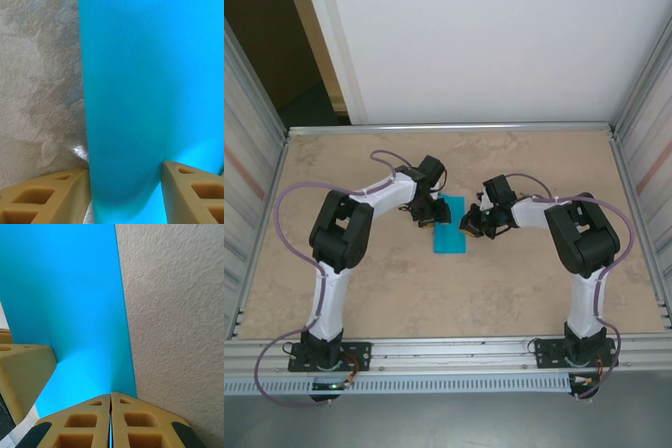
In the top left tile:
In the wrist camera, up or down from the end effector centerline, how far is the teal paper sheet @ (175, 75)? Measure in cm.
up 4.4 cm

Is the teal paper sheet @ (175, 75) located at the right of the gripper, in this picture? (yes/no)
yes

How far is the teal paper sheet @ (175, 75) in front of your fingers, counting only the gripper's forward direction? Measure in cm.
0.7 cm

